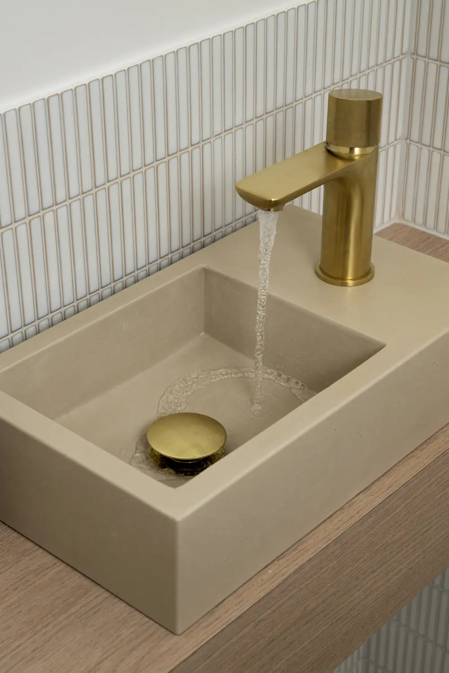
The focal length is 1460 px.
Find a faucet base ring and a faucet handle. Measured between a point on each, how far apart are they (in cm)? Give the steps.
Faucet base ring: at (344, 281), depth ~ 132.0 cm
Faucet handle: at (354, 118), depth ~ 124.6 cm
Difference across the image ~ 13.7 cm
Depth difference = 132.0 - 124.6 = 7.4 cm
Total distance = sqrt(difference across the image**2 + depth difference**2) = sqrt(13.7**2 + 7.4**2) = 15.6 cm
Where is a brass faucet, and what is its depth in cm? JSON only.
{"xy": [338, 181], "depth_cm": 128.4}
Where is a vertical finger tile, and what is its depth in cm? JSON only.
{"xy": [14, 163], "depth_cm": 118.9}
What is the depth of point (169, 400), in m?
1.297
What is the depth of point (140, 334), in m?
1.308
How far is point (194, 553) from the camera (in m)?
1.076
